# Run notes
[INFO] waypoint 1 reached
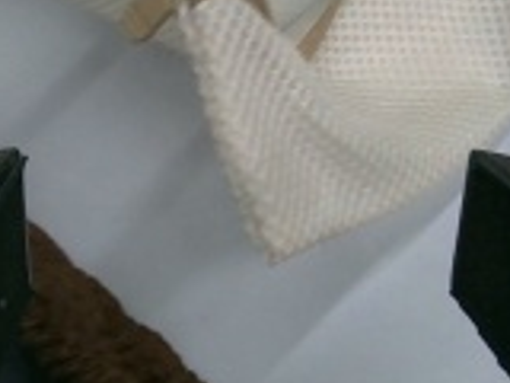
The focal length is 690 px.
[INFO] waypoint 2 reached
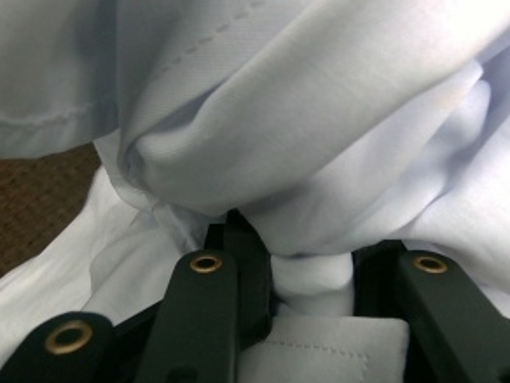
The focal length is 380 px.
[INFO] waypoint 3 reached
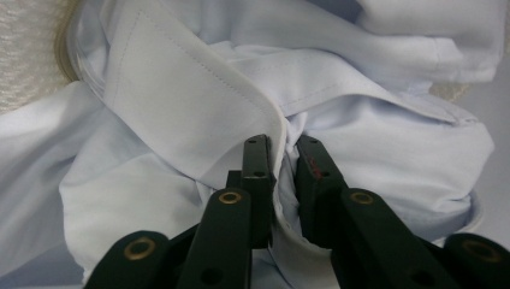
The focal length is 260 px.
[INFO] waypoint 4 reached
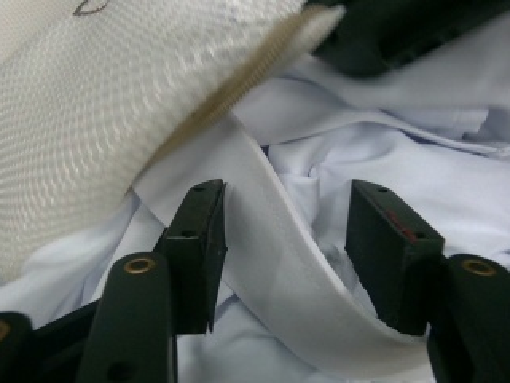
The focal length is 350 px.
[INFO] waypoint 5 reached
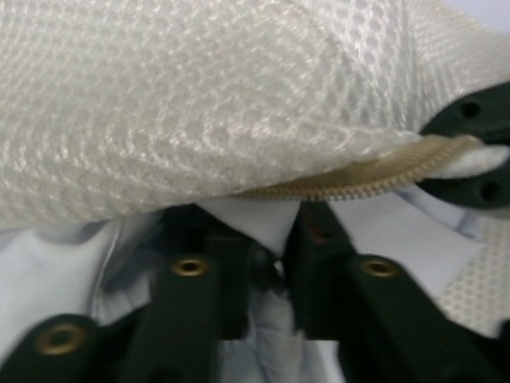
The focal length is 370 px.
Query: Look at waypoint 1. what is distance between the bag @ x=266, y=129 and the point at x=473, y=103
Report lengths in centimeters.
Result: 9 cm
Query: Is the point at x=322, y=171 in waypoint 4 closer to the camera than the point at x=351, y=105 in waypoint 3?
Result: no
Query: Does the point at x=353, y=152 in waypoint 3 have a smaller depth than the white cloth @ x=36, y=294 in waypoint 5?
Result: no
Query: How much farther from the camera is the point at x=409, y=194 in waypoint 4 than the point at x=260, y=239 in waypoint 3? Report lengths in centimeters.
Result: 6 cm
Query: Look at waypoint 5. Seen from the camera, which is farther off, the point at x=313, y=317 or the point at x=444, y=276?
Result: the point at x=444, y=276
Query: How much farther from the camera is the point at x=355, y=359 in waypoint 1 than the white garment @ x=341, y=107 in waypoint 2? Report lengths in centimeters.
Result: 17 cm
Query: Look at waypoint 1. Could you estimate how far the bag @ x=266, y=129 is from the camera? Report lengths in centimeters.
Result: 19 cm
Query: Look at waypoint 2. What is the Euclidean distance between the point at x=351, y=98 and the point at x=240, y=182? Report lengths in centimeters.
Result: 3 cm
